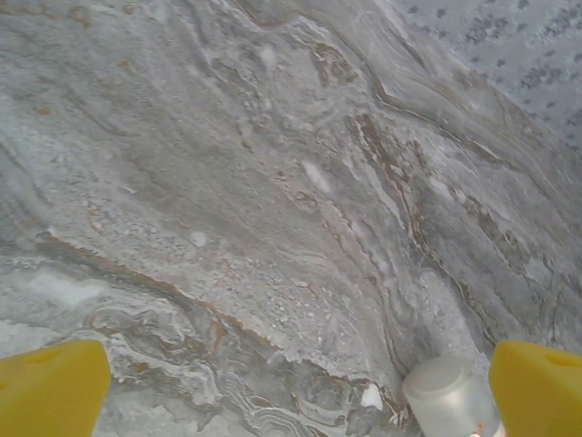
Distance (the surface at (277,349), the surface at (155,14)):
26 cm
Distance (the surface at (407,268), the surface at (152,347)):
22 cm
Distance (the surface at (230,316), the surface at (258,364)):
4 cm
